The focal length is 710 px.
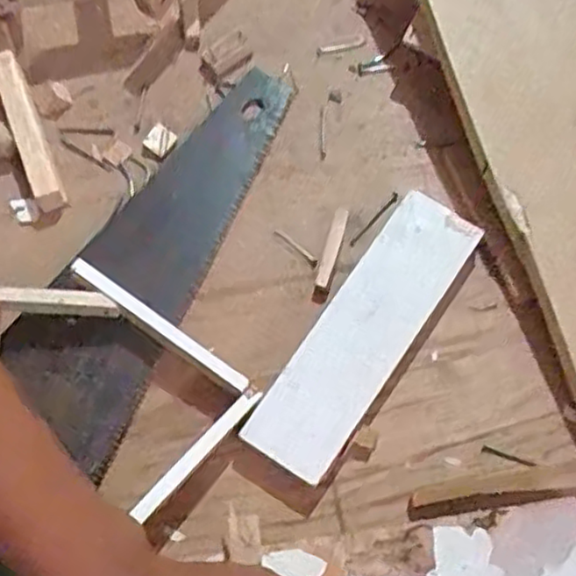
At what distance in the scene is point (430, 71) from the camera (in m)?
0.512

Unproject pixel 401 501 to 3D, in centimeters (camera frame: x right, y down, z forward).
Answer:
(7.0, 13.2, 41.9)

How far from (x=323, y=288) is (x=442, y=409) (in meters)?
0.114

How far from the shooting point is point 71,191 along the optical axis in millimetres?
510

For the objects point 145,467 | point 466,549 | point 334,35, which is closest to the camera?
point 466,549

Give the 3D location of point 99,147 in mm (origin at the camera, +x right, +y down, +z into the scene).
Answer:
(-131, -95, 519)

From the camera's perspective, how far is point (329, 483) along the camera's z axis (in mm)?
427

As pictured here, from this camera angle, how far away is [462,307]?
478mm

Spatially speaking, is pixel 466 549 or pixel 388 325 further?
pixel 388 325

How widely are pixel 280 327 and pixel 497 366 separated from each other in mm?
148

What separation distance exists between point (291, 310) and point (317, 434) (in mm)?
93

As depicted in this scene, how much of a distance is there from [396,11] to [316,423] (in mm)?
306

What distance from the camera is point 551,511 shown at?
0.406 meters

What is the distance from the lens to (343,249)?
1.579ft

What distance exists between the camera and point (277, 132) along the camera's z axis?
1.722 ft

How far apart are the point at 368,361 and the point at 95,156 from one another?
240 mm

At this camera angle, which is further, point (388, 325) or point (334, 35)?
point (334, 35)

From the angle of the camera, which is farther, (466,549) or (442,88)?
(442,88)

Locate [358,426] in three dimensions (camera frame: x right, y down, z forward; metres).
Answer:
(0.044, 0.088, 0.435)

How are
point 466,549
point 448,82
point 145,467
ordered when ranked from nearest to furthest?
point 466,549 → point 145,467 → point 448,82

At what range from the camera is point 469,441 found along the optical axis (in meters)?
0.446

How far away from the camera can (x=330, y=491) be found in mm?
426

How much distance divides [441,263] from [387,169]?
0.085 metres
